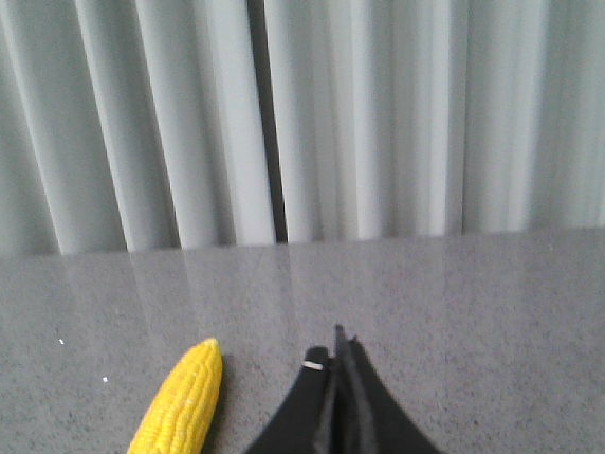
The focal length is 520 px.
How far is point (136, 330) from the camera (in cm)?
60.4
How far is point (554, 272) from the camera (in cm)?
66.9
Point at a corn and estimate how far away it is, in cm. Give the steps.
Pixel: (178, 420)
Edges: (148, 408), (209, 431)
Size in pixels = sqrt((209 - 148)**2 + (431 - 408)**2) = 65 px
Actual size ~ 5.1 cm
Distance = focal length * actual size / size in pixels = 520 * 5.1 / 65 = 40.8 cm
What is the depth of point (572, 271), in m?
0.669
